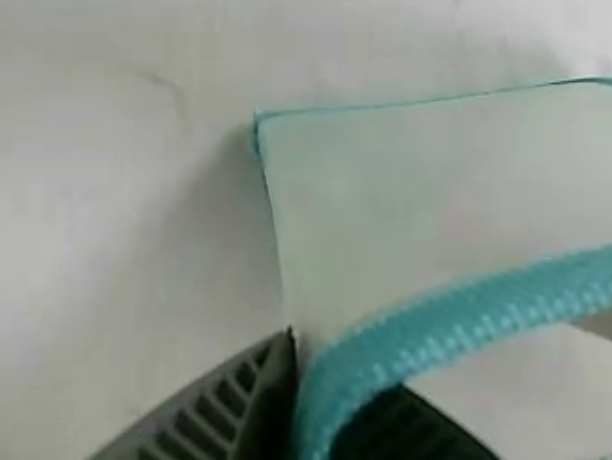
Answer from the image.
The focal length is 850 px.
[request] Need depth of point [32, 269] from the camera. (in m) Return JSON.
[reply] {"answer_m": 0.305}
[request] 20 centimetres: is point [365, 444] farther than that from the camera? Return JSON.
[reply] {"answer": false}
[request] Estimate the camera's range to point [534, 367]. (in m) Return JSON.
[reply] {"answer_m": 0.271}
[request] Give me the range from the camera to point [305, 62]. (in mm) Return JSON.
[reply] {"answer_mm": 301}
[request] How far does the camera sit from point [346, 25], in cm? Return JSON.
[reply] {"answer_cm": 30.0}
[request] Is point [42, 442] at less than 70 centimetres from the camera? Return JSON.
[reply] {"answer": true}
